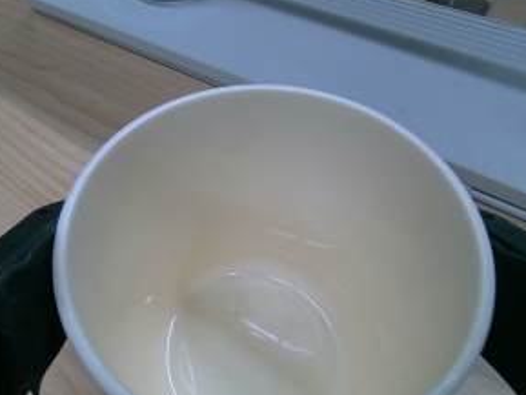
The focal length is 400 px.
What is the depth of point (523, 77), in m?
0.229
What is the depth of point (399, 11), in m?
0.275
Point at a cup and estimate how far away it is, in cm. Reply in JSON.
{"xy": [273, 283], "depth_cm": 13.1}
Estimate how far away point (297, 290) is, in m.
0.129
